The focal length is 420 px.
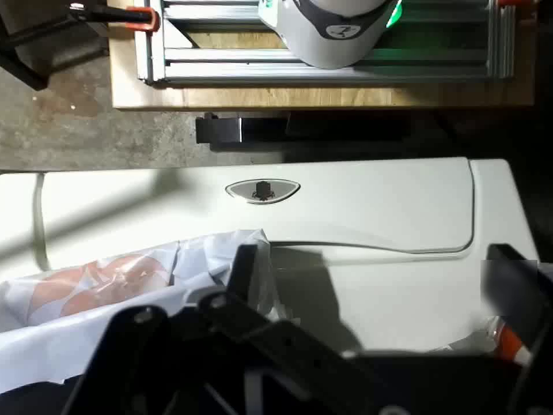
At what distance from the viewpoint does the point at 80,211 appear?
539mm

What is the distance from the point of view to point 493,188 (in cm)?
54.3

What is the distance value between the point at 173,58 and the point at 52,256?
0.968 feet

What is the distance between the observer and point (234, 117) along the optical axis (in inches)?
55.51

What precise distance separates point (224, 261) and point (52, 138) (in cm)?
120.8

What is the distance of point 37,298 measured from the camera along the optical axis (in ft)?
1.356

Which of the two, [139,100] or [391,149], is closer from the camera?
[139,100]

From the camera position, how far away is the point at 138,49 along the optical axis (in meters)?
0.574

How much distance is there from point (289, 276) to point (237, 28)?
0.345 m

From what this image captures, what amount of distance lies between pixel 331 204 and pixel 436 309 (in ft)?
0.589

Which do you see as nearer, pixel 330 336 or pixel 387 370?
pixel 387 370

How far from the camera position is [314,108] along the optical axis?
0.608 metres

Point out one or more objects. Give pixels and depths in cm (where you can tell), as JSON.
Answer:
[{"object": "bin", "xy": [31, 397]}, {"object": "liner", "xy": [95, 287], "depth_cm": 41.5}]

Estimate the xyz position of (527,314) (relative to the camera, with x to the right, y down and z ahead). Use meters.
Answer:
(0.078, 0.033, 0.128)

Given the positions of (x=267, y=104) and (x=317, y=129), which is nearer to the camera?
(x=267, y=104)

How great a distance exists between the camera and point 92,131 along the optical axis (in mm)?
1396

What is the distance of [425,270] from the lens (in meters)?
0.503

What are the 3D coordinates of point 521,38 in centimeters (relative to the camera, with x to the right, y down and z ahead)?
(34.3, -23.7, 58.1)
